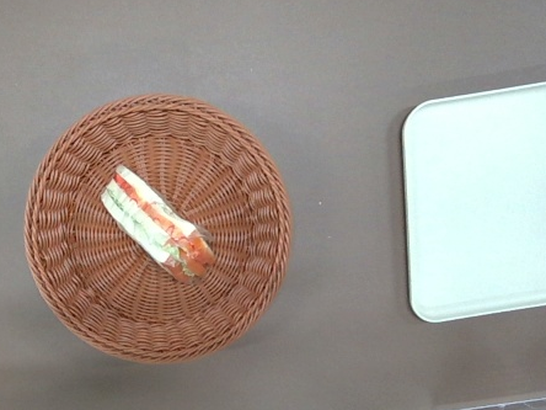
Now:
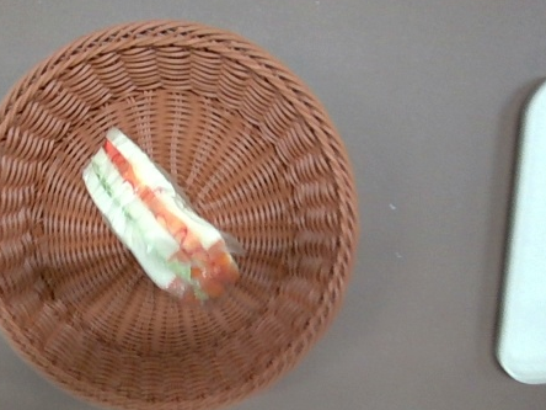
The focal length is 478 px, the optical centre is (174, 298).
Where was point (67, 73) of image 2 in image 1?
[87, 132]
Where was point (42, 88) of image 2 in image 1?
[72, 143]
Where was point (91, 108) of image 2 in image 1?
[103, 153]
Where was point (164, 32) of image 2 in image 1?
[149, 101]
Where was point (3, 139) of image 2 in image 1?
[47, 178]
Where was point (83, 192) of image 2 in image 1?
[101, 210]
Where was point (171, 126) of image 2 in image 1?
[159, 160]
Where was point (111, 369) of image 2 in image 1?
[130, 334]
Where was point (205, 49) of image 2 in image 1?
[177, 110]
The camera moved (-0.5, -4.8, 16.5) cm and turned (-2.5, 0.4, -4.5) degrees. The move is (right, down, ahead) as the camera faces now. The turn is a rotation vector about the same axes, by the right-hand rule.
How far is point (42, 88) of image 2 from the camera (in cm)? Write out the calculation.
In image 1: (72, 143)
Lens distortion: small
Corrected for the turn = (72, 143) rotated by (2.5, -0.4, 4.5) degrees = (80, 112)
Disparity in x = 80 - 42 = 38 px
Pixels from centre = 80 - 174 = -94 px
Depth = (focal length × move right - pixels from centre × move ahead) / disparity = (478 × (-0.5) - (-94) × 16.5) / 38 = (-239 - (-1551)) / 38 = 1312 / 38 = 34.5 cm
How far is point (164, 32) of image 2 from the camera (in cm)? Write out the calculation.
In image 1: (149, 101)
Lens distortion: small
Corrected for the turn = (149, 101) rotated by (2.5, -0.4, 4.5) degrees = (162, 75)
Disparity in y = 75 - 32 = 43 px
Pixels from centre = 75 - 298 = -223 px
Depth = (focal length × move down - pixels from centre × move ahead) / disparity = (478 × (-4.8) - (-223) × 16.5) / 43 = (-2294.4 - (-3679.5)) / 43 = 1385.1 / 43 = 32.2 cm
